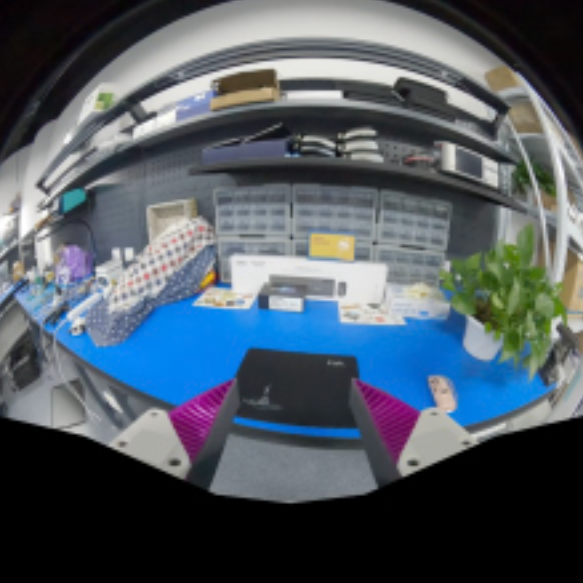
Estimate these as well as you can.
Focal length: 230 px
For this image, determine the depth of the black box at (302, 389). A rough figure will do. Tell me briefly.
Roughly 432 mm.

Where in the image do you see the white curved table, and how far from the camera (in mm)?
I can't find the white curved table in this picture.

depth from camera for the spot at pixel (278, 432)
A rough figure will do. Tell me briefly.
345 mm from the camera.

